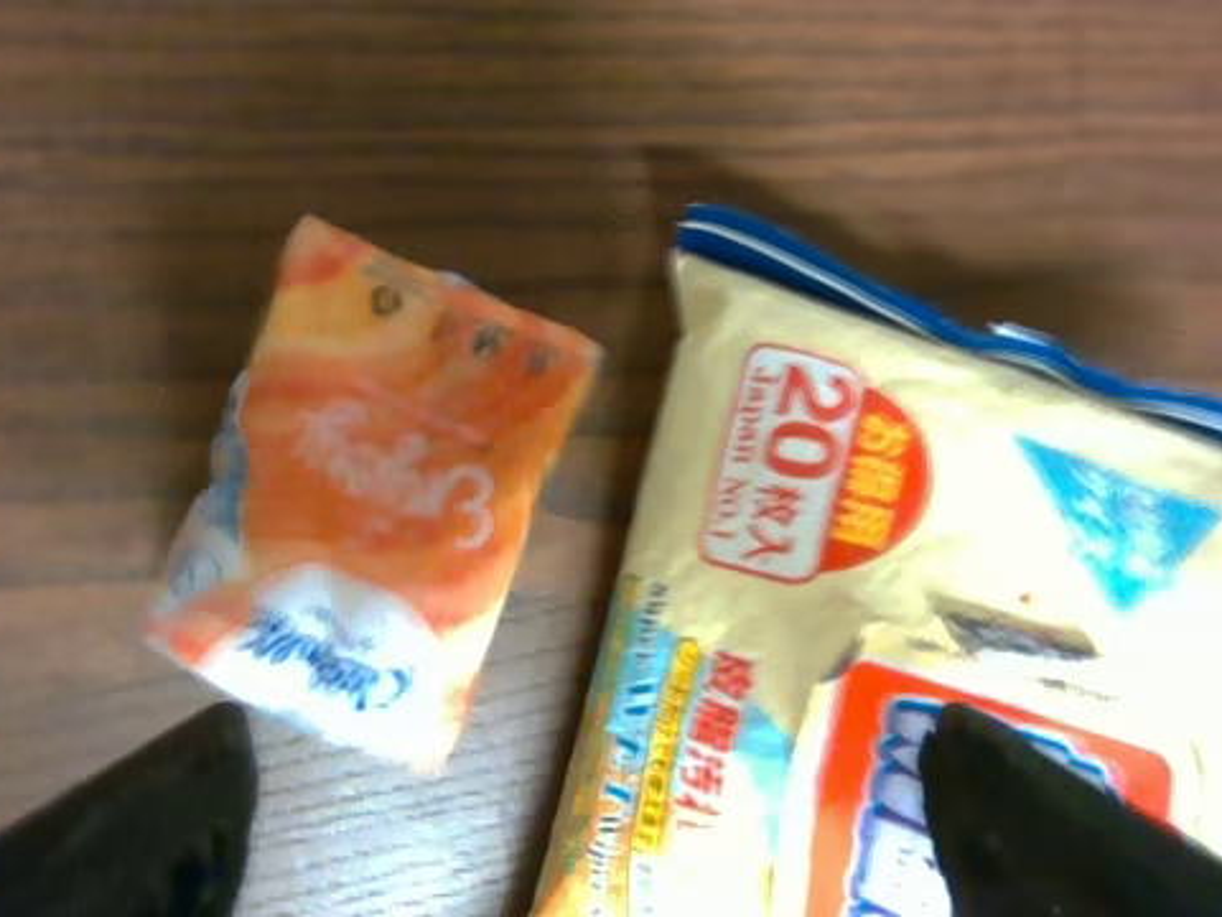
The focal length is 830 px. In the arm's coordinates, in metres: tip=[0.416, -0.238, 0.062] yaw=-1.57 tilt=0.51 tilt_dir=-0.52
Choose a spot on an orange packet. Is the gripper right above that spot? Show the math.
Orange packet: at (408, 393)
Where the gripper would land: (480, 624)
Error right in the image ≈ -0.016 m
Error up in the image ≈ 0.042 m
Image right, in the arm's axes = (cos(yaw), sin(yaw)) = (cos(-1.57), sin(-1.57)) = (0.001, -1.000)
Image up, in the arm's axes = (-sin(yaw), cos(yaw)) = (1.000, 0.001)
Move = error right × image right + error up × image up = -0.016 × (0.001, -1.000) + 0.042 × (1.000, 0.001) = (0.042, 0.016) m
New position = tip + move = (0.416, -0.238) + (0.042, 0.016) = (0.458, -0.222) m
Distance to move = √(0.042² + 0.016²) = 0.045 m
Lined up (within 0.02 m)? 0.045 ≥ 0.02, so no
